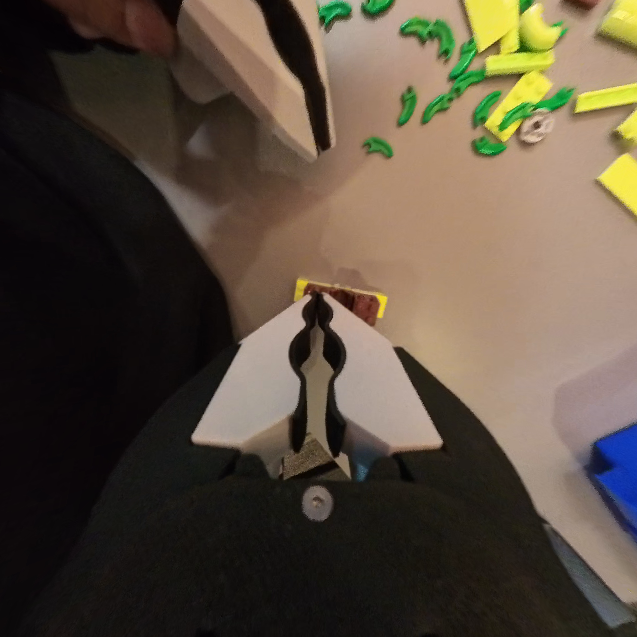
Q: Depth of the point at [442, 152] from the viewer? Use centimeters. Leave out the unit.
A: 16.4
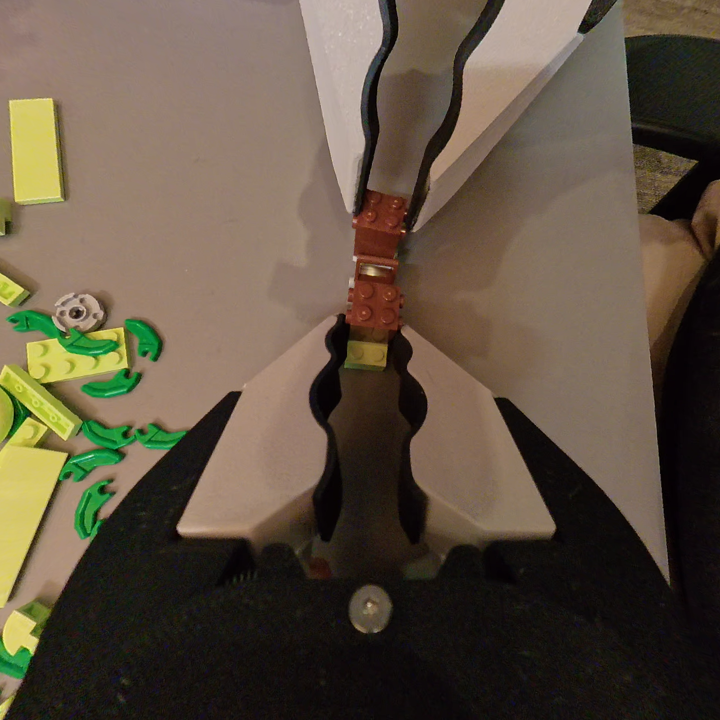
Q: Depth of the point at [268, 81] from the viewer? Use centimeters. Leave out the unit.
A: 17.7
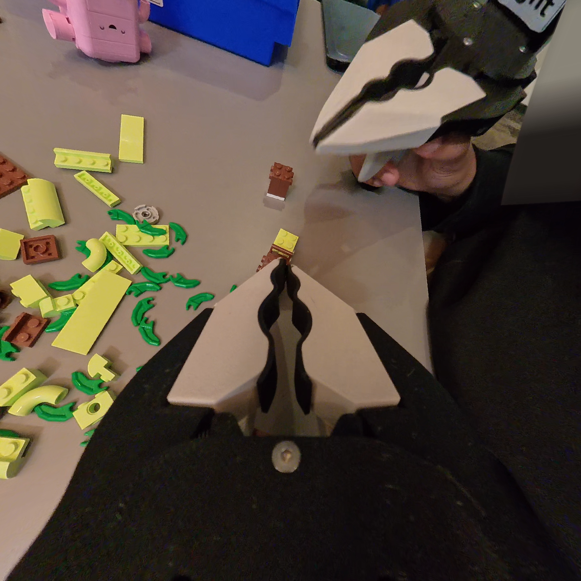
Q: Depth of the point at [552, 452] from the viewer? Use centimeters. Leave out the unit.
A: 13.7
